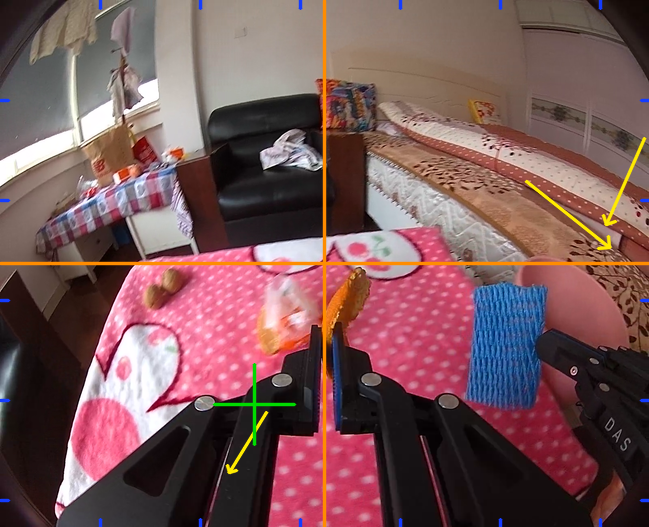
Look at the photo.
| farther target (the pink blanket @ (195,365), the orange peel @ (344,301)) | The pink blanket |
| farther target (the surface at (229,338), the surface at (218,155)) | The surface at (218,155) |
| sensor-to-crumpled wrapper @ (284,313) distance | 9.1 inches |
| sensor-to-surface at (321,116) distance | 54.3 inches |
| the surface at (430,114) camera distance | 46.5 inches |
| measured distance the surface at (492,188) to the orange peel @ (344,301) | 27.3 inches |
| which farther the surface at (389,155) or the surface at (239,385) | The surface at (389,155) |
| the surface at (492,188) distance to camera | 22.4 inches |
